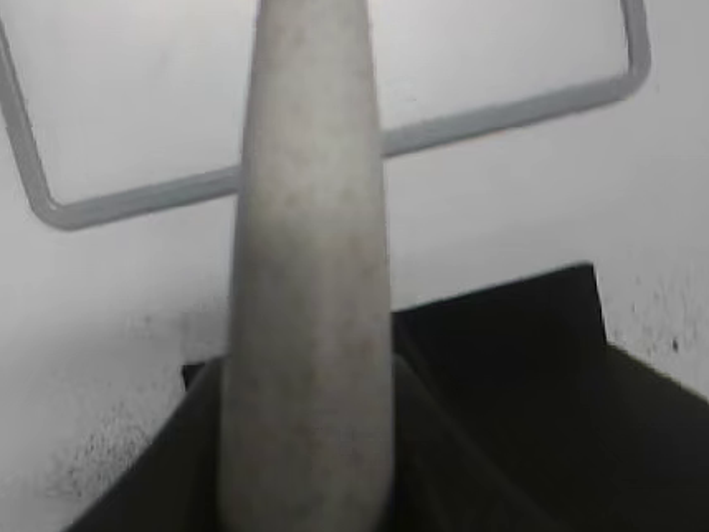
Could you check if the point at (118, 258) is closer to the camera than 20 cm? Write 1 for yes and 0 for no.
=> 0
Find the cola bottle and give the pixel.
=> No cola bottle in this image
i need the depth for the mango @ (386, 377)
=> Mango not found
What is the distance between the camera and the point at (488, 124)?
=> About 28.5 cm
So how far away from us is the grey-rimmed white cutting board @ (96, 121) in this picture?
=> About 26.8 cm
